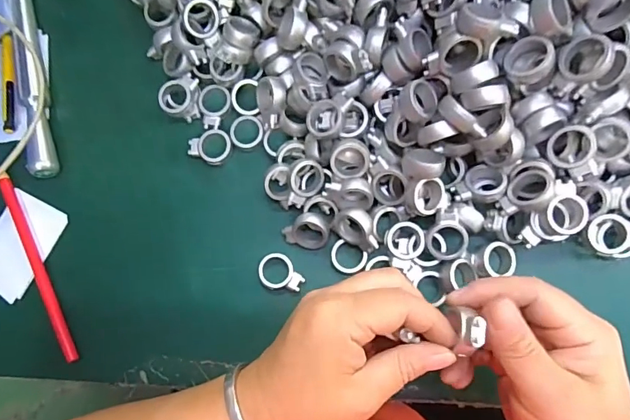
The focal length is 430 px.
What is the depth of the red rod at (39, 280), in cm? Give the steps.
Edges: (2, 176), (74, 362)
Real span ≈ 16.0 cm
Span in pixels = sqrt((74 - 2)^2 + (362 - 176)^2) = 199 px
Distance = focal length * real span / span in pixels = 430 * 16.0 / 199 = 34.6 cm
